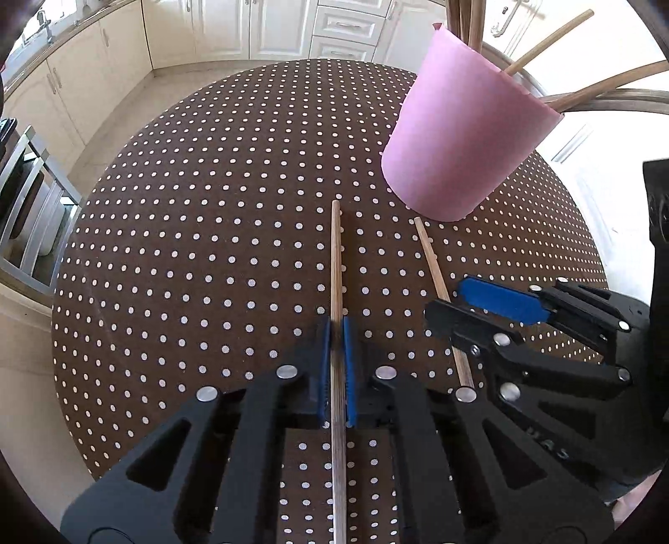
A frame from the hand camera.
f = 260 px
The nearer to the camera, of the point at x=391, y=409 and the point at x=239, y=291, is the point at x=391, y=409.
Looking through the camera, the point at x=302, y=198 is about 14 centimetres away.
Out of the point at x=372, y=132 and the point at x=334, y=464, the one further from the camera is the point at x=372, y=132.
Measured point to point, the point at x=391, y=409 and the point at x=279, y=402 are 3 centimetres apart.
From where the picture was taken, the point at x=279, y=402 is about 7 centimetres away.
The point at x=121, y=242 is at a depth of 11 centimetres.
